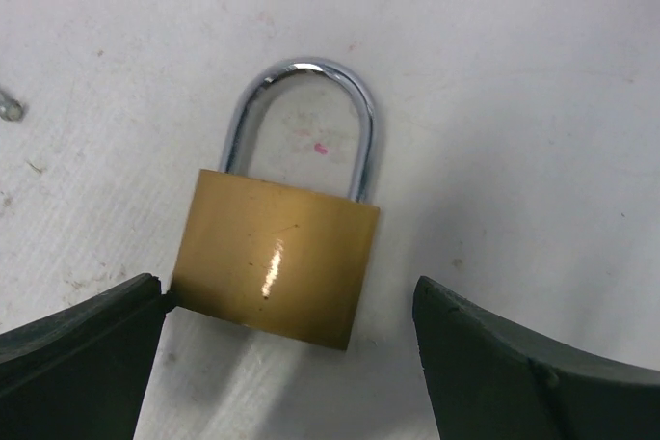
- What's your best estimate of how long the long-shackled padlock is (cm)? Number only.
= 10.4
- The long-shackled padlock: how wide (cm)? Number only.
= 6.5
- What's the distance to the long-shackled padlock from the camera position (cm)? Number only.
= 14.1
